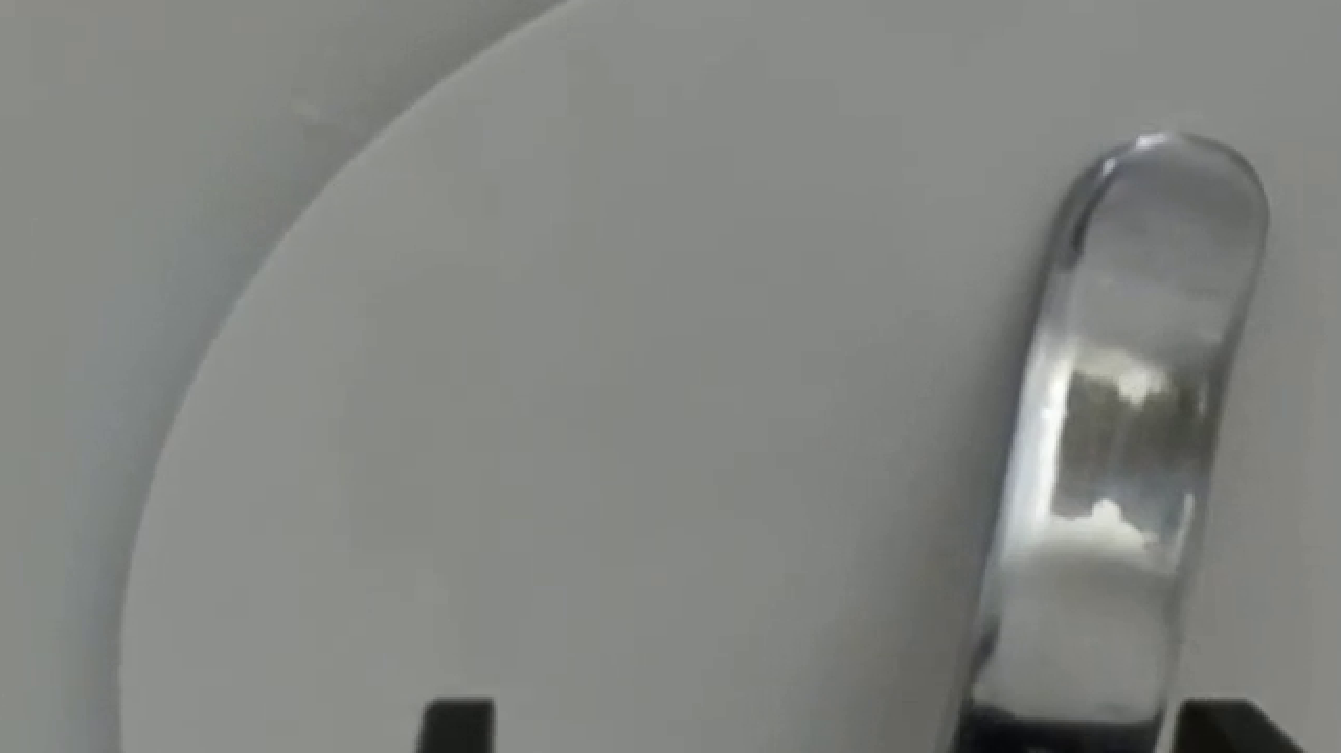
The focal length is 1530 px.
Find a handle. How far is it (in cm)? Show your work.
Pixel: (1095, 584)
Endpoints: (980, 596), (1179, 655)
Size in the image = √((1179 − 980)² + (655 − 596)²) = 208 px
Real size ≈ 2.4 cm
Distance from the camera = focal length × real size ÷ size in the image = 1530 × 2.4 ÷ 208 = 17.7 cm
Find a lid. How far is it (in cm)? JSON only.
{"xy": [618, 373], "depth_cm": 17.9}
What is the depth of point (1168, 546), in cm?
17.1
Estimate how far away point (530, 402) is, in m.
0.181
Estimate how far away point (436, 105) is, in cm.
16.8
